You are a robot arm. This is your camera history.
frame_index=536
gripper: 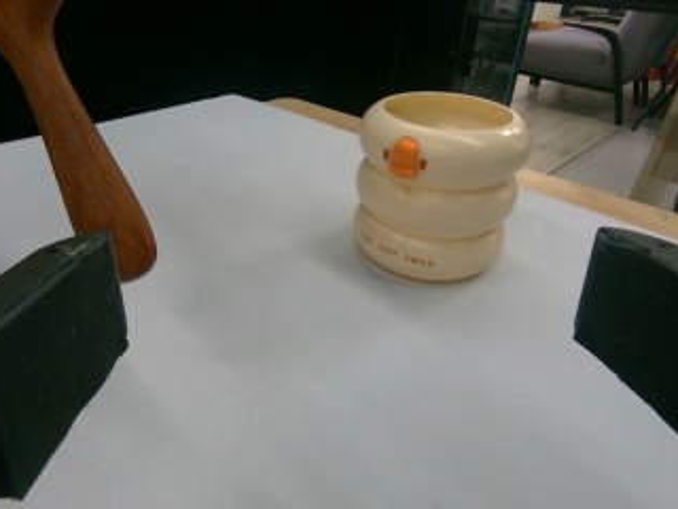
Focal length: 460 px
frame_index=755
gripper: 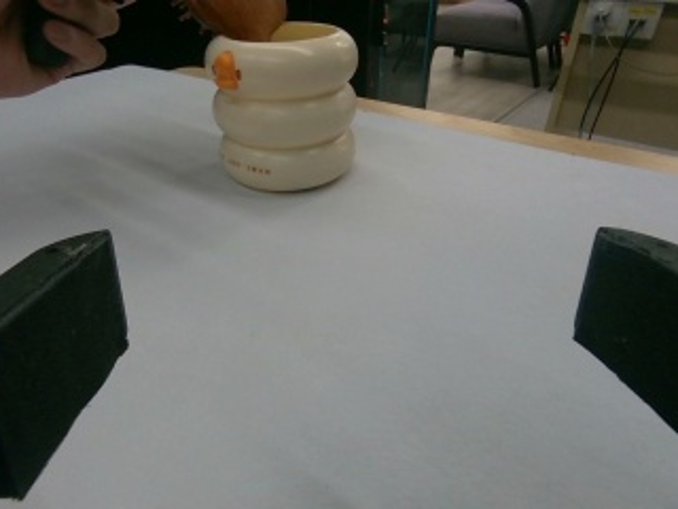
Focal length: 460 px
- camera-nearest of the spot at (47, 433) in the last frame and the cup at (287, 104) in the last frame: The spot at (47, 433) in the last frame
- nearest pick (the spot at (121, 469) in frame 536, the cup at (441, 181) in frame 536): The spot at (121, 469) in frame 536
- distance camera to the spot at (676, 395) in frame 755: 7.3 cm
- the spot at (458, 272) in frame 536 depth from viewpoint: 29.6 cm
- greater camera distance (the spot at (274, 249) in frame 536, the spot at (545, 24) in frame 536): The spot at (545, 24) in frame 536
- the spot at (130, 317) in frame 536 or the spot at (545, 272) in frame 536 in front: The spot at (130, 317) in frame 536
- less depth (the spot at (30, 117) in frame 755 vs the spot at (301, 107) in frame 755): The spot at (301, 107) in frame 755
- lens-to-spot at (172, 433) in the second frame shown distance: 17.3 cm
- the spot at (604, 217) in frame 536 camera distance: 39.6 cm
